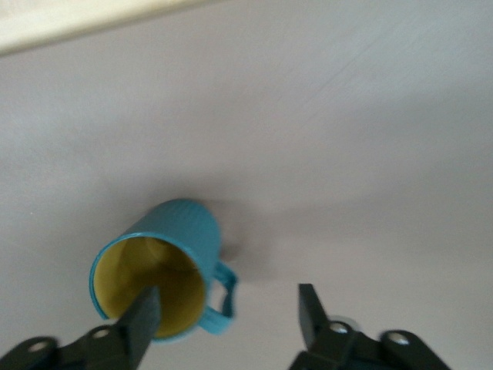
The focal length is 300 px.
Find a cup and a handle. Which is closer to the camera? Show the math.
Cup: pixel (168, 250), depth ≈ 28.0 cm
Handle: pixel (214, 321), depth ≈ 22.6 cm
Depths: 22.6 < 28.0
Closer: handle
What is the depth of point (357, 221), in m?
0.285
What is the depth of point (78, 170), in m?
0.285
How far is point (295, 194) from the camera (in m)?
0.282
